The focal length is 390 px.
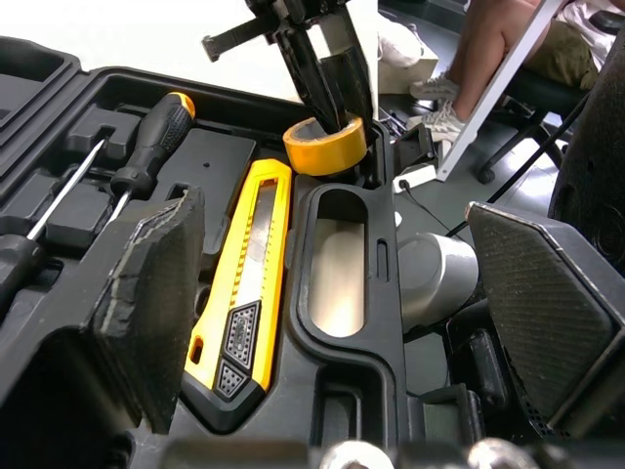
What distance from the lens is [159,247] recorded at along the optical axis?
0.069 meters

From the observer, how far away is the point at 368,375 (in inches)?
5.71

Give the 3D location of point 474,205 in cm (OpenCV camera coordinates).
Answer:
(4.3, -0.7, 10.0)

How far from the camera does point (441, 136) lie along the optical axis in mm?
1441

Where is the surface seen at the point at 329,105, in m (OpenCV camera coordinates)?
(0.010, -0.070, 0.209)

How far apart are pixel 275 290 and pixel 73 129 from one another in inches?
5.80

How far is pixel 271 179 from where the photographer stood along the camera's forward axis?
0.213 meters

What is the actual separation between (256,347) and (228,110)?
0.535 ft

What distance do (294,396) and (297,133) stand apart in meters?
0.146

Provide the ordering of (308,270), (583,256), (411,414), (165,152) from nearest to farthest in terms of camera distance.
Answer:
(583,256) < (411,414) < (308,270) < (165,152)

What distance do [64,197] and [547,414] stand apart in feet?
0.662

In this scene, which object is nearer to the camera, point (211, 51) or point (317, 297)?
point (317, 297)

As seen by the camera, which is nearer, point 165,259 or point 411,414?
point 165,259

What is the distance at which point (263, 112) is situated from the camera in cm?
24.6

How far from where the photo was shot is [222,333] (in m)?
0.148

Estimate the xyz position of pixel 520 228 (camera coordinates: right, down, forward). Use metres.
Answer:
(0.043, -0.001, 0.079)

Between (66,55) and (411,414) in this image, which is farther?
(66,55)

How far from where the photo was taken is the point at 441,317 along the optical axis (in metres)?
0.356

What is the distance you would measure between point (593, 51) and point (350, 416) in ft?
4.790

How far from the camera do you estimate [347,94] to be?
21.5 cm

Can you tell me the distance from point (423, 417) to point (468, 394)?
0.058 feet

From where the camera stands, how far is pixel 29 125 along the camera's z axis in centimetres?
19.7

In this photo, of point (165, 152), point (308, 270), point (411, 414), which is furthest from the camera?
point (165, 152)
